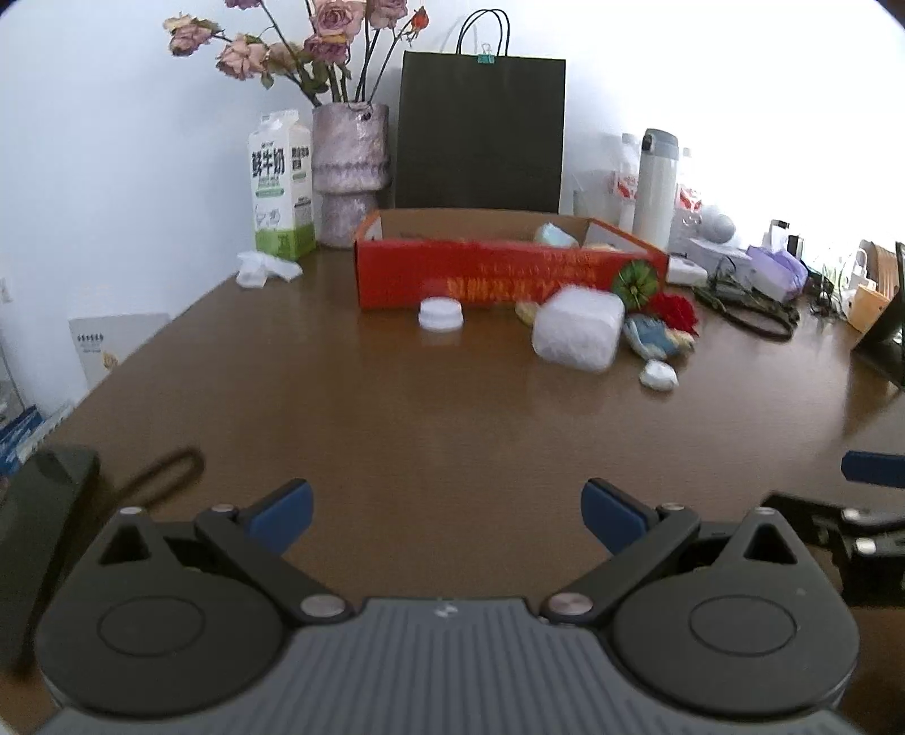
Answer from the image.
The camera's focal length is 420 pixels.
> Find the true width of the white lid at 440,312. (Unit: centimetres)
4.0
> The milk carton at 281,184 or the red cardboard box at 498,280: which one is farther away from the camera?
milk carton
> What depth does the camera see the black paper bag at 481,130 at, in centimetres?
55.4
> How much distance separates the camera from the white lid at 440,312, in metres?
0.372
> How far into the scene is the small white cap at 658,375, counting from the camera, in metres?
0.297
